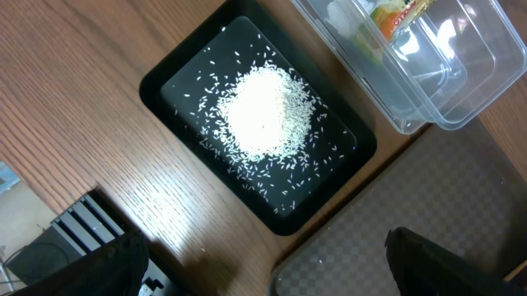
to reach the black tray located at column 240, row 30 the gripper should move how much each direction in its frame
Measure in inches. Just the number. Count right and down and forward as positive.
-1.4, -2.2, 12.9
